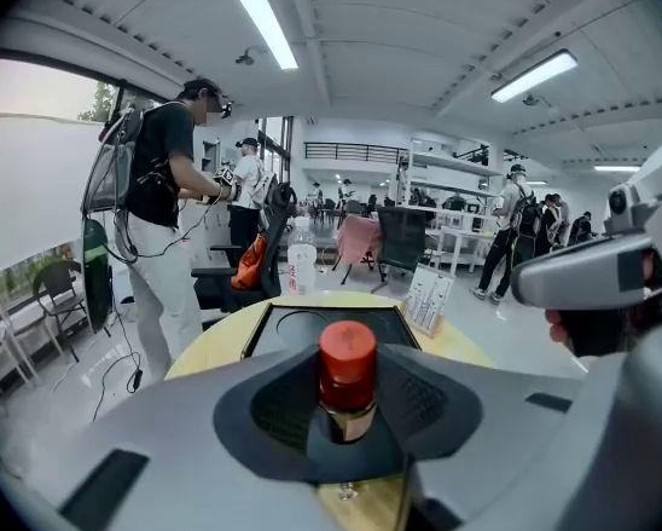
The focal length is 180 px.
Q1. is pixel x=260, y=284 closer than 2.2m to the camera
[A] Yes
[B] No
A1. [A] Yes

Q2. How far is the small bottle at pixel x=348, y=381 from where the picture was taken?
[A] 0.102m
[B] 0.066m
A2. [A] 0.102m

